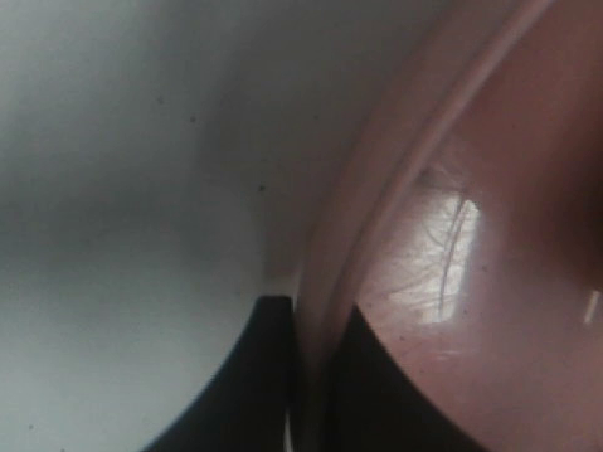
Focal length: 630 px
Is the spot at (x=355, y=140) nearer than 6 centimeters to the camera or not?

no

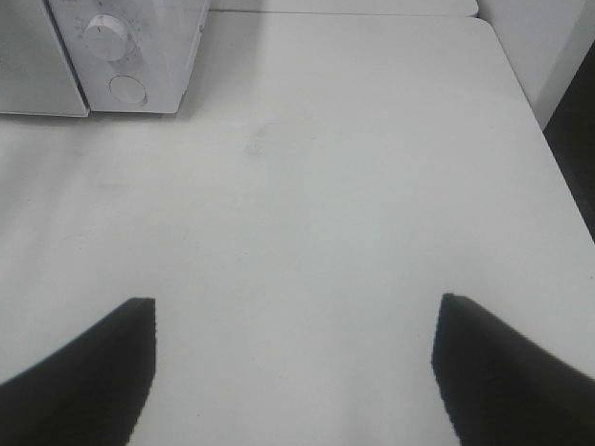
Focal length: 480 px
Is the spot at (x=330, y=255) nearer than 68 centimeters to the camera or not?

yes

